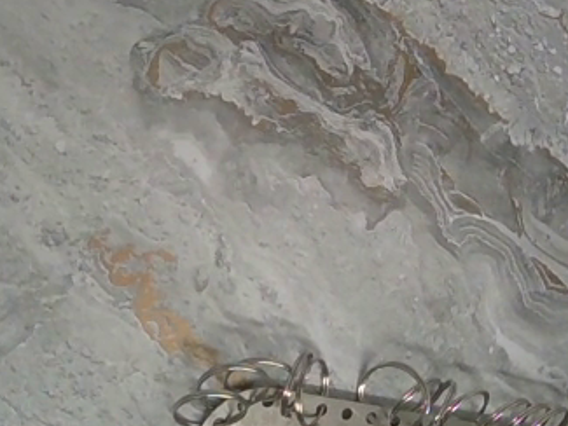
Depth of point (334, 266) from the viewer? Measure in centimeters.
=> Close to 23.6 cm.
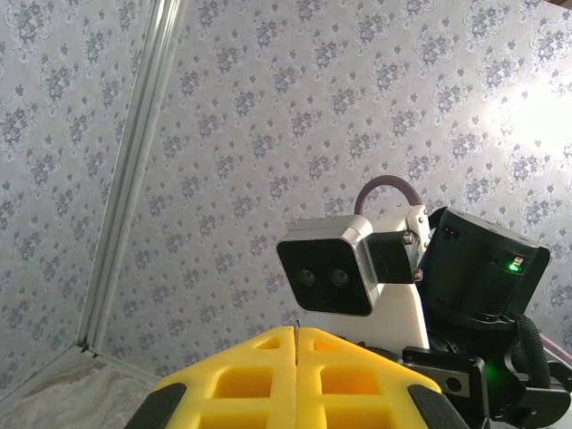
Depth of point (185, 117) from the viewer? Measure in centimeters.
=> Close to 70.4 cm.
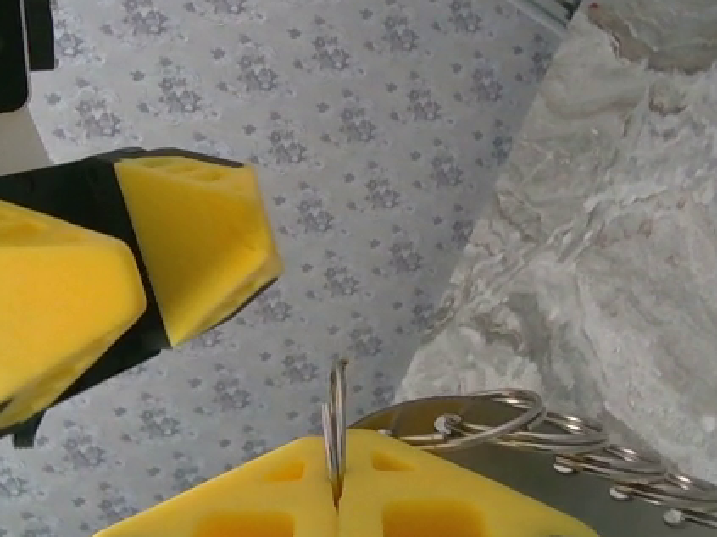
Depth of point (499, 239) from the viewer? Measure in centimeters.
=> Close to 71.5 cm.
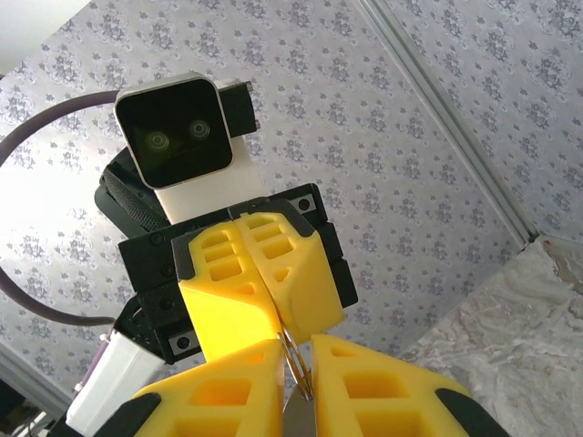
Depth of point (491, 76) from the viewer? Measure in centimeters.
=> Close to 58.3 cm.
